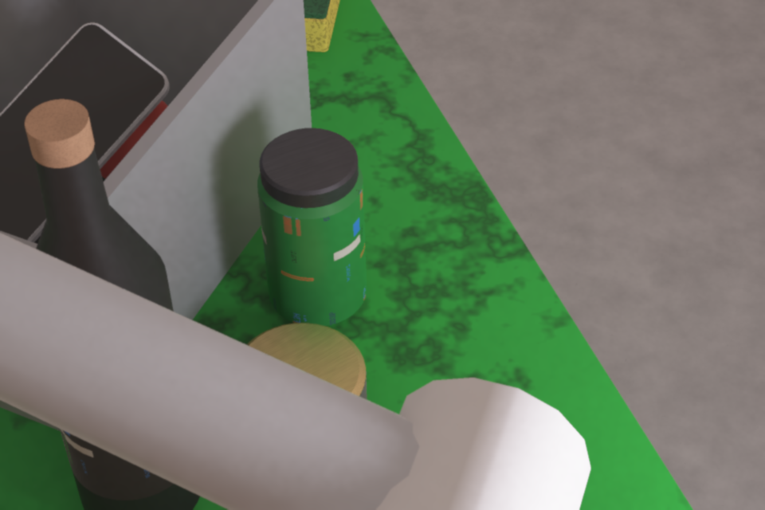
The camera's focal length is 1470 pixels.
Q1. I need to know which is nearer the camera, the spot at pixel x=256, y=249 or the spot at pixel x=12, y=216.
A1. The spot at pixel x=12, y=216, by the look of it.

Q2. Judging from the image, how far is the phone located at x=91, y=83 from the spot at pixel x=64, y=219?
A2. Best guess: 0.232m.

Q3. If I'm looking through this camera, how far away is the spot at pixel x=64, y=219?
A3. That's 0.722m.

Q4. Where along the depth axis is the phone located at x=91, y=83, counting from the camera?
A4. About 0.933m from the camera.

